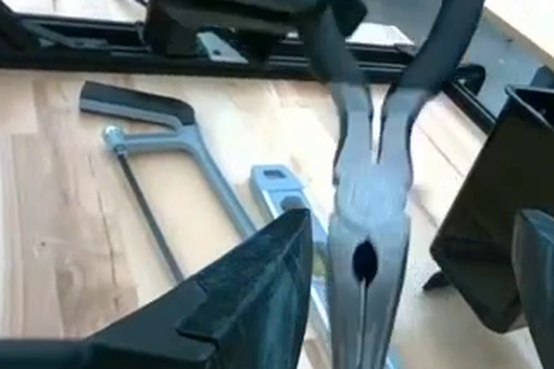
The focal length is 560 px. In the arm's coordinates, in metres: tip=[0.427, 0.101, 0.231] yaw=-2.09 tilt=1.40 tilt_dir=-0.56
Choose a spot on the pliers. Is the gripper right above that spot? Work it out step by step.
Pliers: at (371, 169)
Where the gripper would land: (391, 291)
Offset right in the picture ≈ -0.008 m
Offset up in the picture ≈ 0.020 m
Picture right, in the arm's axes = (cos(yaw), sin(yaw)) = (cos(-2.09), sin(-2.09)) = (-0.496, -0.868)
Picture up, in the arm's axes = (-sin(yaw), cos(yaw)) = (0.868, -0.496)
Move = offset right × picture right + offset up × picture up = -0.008 × (-0.496, -0.868) + 0.020 × (0.868, -0.496) = (0.021, -0.003) m
Target = tip + move = (0.427, 0.101) + (0.021, -0.003) = (0.448, 0.098) m
Length of the move = √(0.021² + (-0.003)²) = 0.021 m
Lined up (within 0.02 m)? 0.021 ≥ 0.02, so no
